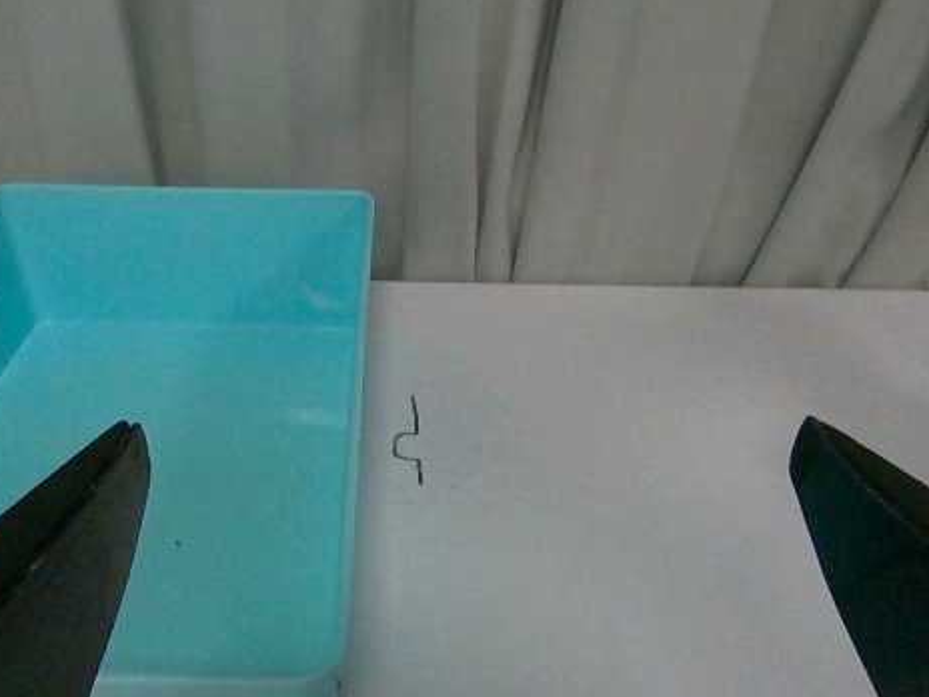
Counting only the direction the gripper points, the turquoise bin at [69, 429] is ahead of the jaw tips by 27 centimeters.
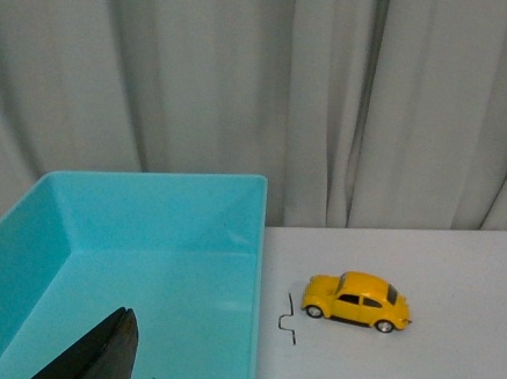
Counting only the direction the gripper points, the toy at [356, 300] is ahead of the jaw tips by 27 centimeters.
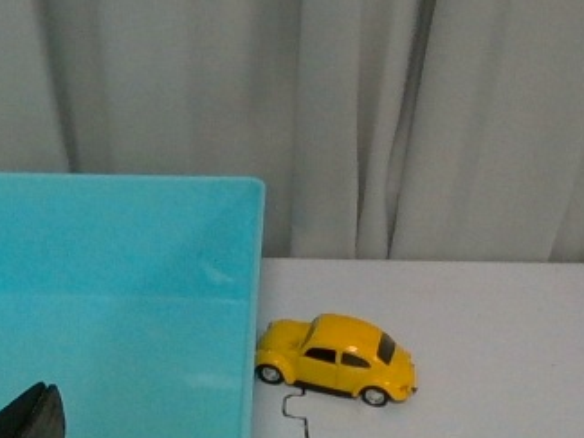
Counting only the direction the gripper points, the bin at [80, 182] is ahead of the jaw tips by 38 centimeters.
